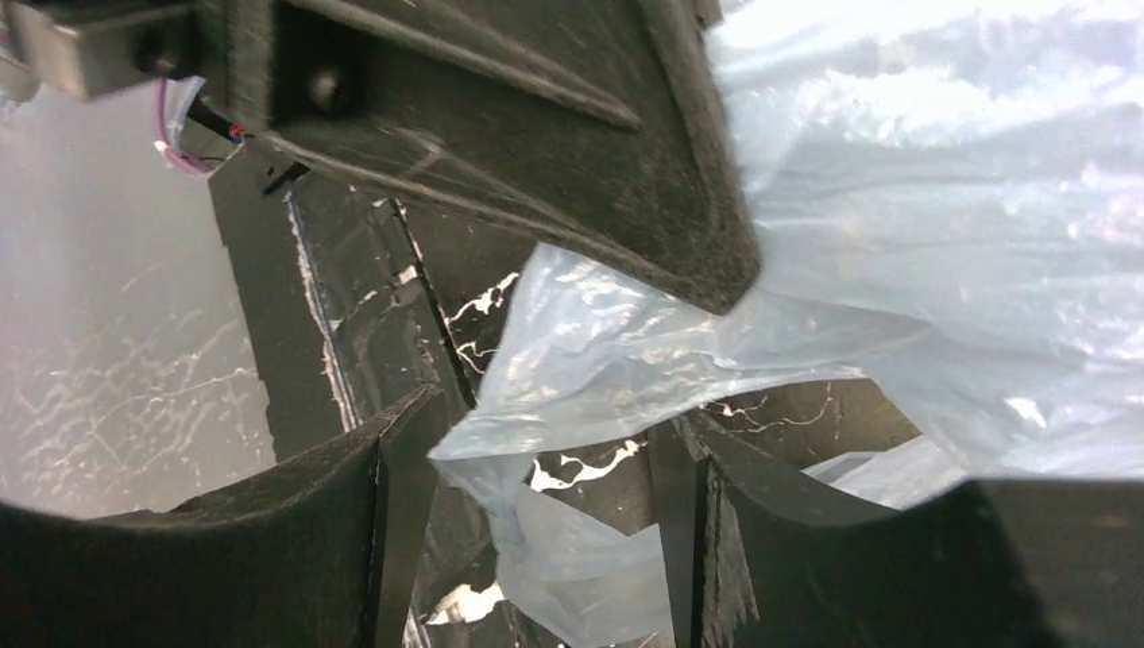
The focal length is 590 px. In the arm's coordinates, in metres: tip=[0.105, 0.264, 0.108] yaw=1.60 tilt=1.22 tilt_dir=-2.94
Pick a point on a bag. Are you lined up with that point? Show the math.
Bag: pixel (607, 351)
Going straight down, the gripper lands at: (654, 440)
Error right in the picture ≈ 0.032 m (measured parallel to the ground, though from here the point appears left of the landing spot)
Error up in the picture ≈ 0.000 m
Picture right, in the arm's axes = (cos(yaw), sin(yaw)) = (cos(1.60), sin(1.60)) = (-0.029, 1.000)
Picture up, in the arm's axes = (-sin(yaw), cos(yaw)) = (-1.000, -0.029)
Move = error right × picture right + error up × picture up = 0.032 × (-0.029, 1.000) + 0.000 × (-1.000, -0.029) = (-0.001, 0.032) m
New position = tip + move = (0.105, 0.264) + (-0.001, 0.032) = (0.104, 0.296) m
Distance to move = √((-0.001)² + 0.032²) = 0.032 m
Lined up (within 0.02 m)? 0.032 ≥ 0.02, so no
